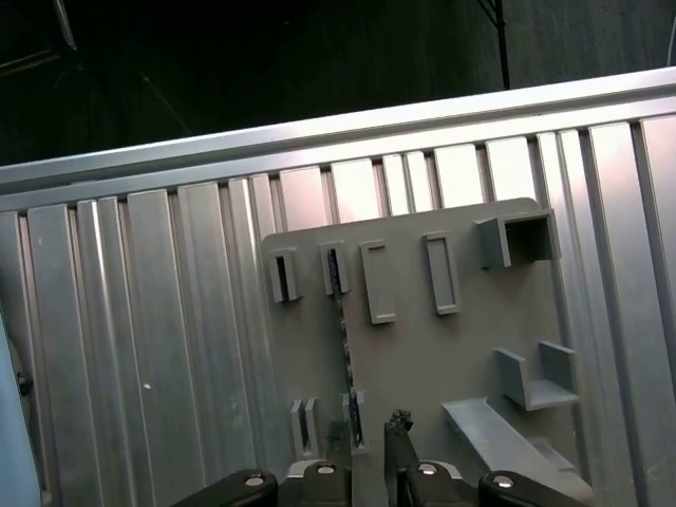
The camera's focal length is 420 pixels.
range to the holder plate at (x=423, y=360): 30.8 centimetres.
